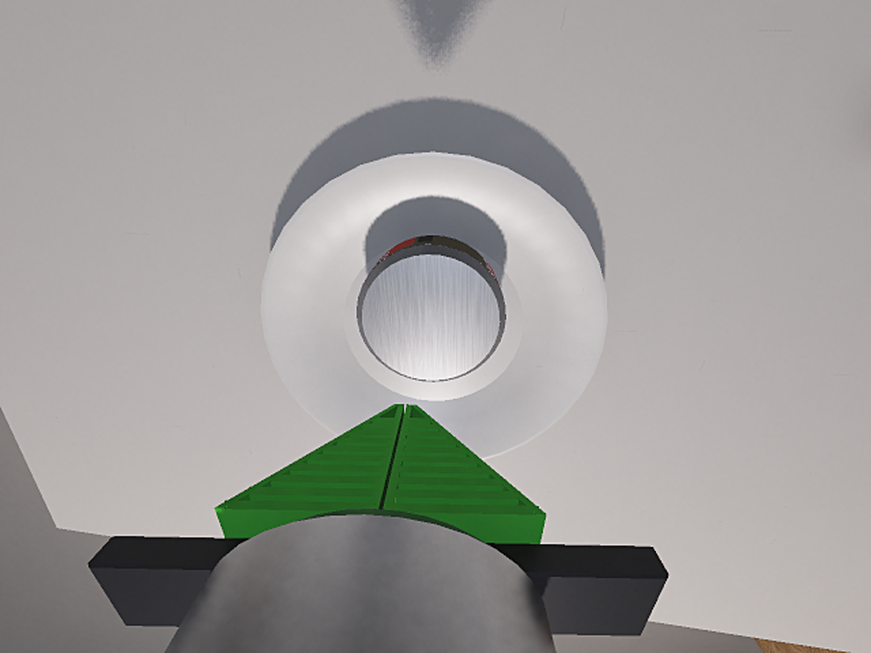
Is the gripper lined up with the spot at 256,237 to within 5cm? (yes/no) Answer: No
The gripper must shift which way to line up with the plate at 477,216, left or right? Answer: I'm going with right.
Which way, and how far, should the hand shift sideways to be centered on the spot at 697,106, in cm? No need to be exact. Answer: 14cm right.
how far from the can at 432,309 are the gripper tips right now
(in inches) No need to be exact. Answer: Estimated at 3in.
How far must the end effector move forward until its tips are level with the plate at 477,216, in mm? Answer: 108mm along the approach axis.
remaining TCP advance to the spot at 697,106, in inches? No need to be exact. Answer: Something like 4in.
